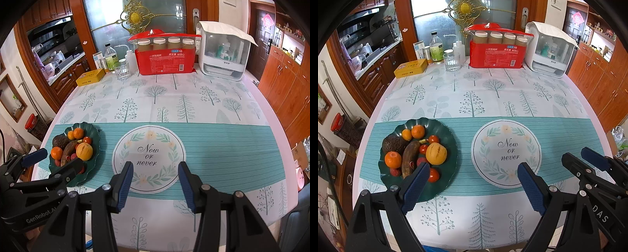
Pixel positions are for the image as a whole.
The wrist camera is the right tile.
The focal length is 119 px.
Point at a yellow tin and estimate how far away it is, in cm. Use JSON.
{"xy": [411, 68], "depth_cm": 50.6}
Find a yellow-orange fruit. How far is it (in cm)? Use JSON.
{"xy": [436, 153], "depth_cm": 25.1}
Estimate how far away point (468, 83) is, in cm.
46.8
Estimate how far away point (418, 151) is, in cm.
28.7
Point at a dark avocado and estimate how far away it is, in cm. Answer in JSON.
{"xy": [394, 144], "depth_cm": 26.4}
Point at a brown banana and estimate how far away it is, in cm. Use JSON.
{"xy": [410, 157], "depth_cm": 26.2}
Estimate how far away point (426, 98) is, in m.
0.43
